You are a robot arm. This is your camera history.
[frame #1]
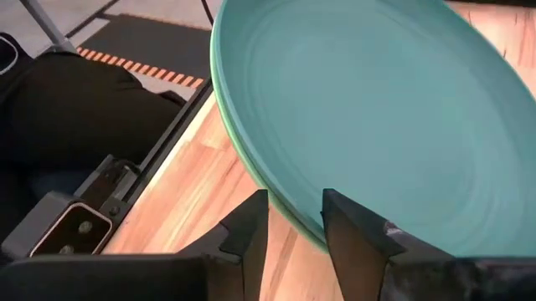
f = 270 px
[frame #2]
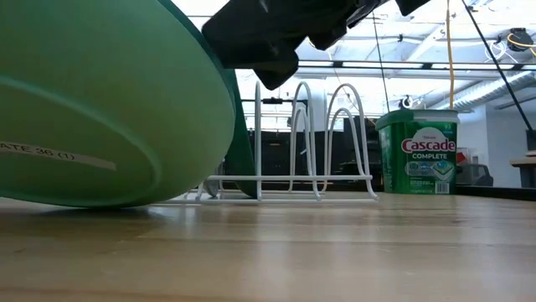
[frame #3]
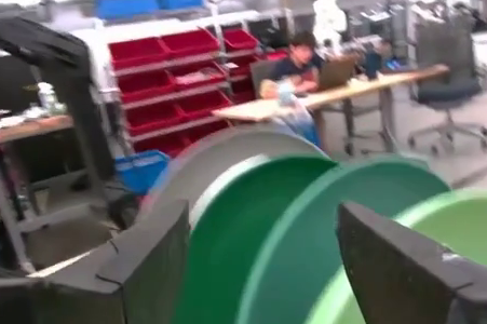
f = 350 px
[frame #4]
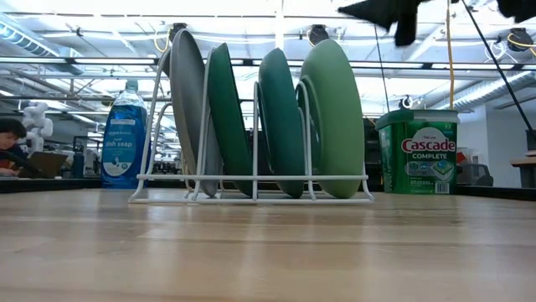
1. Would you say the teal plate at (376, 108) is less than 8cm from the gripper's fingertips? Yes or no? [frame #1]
No.
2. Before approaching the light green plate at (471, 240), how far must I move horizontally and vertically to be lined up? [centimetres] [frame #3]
11.1cm right; 4.8cm down.
